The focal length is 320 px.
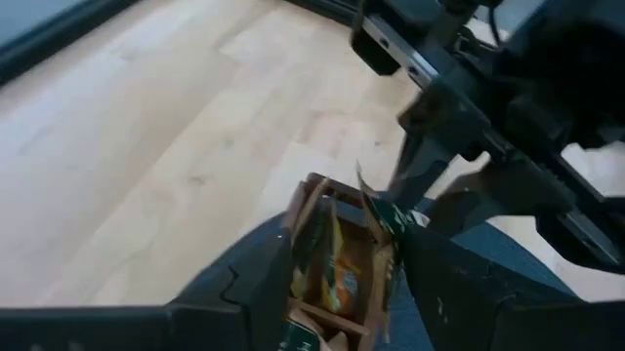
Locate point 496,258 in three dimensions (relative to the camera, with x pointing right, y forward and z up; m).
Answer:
(0.163, 0.282, -0.072)

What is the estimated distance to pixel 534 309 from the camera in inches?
1.98

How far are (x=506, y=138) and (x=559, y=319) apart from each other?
0.12 metres

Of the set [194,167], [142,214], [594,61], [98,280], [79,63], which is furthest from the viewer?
[79,63]

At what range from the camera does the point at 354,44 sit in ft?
0.59

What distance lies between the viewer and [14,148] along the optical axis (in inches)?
10.03

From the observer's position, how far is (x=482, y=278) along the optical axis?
0.07 meters

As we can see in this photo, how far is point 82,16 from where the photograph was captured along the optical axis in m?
0.33

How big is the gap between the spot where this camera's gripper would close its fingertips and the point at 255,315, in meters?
0.05

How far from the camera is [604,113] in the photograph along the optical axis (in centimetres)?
12.5

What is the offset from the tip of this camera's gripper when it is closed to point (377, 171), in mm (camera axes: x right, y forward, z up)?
(52, 207, 27)

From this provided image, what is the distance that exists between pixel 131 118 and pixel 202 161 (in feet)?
0.27

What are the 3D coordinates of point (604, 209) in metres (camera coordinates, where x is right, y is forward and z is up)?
(0.133, 0.144, -0.014)

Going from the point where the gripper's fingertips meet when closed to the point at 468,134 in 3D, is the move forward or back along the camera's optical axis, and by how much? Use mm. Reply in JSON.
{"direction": "forward", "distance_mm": 25}

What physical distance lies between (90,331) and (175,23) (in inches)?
16.67

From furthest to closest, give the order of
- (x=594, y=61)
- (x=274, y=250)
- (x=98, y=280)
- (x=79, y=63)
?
(x=79, y=63) > (x=98, y=280) > (x=594, y=61) > (x=274, y=250)

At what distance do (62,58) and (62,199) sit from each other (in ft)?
0.55

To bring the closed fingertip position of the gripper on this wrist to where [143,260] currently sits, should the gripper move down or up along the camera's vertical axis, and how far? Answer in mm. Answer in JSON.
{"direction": "down", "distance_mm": 41}

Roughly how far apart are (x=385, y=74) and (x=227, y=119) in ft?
0.60

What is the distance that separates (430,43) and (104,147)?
269 millimetres

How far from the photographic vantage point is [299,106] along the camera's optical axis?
344mm

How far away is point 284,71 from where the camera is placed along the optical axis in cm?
37.0

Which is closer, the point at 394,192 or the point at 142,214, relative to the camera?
the point at 394,192

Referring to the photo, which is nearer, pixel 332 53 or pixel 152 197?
pixel 152 197

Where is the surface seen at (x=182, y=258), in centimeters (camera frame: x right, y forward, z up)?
(-9.9, 23.4, -6.0)

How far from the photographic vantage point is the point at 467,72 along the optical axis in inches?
5.44

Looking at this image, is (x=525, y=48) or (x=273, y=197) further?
(x=273, y=197)
